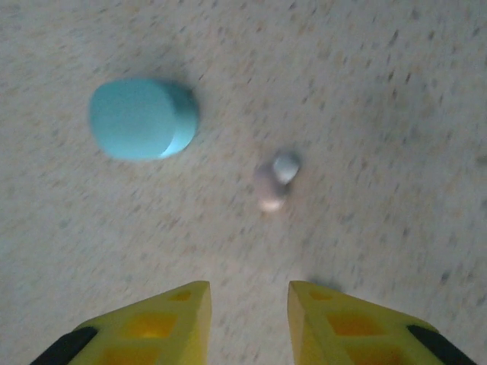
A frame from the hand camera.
Identify whether the end effector should move up or down in the wrist image to point at the teal case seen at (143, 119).
up

Give the two-axis move, ignoring depth, that centers the gripper on the loose earbud.
right 0.5 in, up 0.2 in

How far does the teal case sit to either side of the jaws?
left 2.0 in

Quick one: depth of the teal case?
about 5.7 in

How far forward of the tool tip is the loose earbud, along the tool axis?
about 2.7 in

